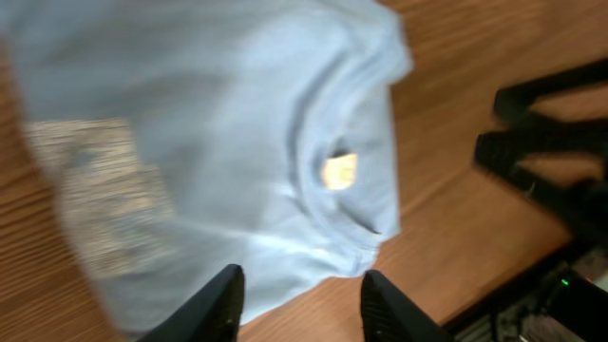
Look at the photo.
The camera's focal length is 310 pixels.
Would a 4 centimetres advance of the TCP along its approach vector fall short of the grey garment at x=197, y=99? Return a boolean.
True
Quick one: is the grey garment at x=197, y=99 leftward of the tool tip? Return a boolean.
True
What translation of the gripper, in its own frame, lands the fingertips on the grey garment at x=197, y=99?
Left by 5.7 centimetres / up by 3.4 centimetres / forward by 9.4 centimetres
